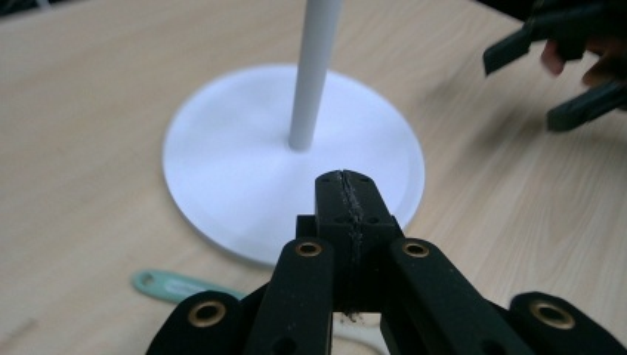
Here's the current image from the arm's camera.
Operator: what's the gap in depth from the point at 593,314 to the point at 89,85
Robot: Roughly 67 millimetres
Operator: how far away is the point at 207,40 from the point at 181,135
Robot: Roughly 154 millimetres
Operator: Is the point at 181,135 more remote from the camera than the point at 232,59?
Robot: No
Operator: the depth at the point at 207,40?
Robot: Roughly 352 millimetres
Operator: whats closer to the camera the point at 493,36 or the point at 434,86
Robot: The point at 434,86
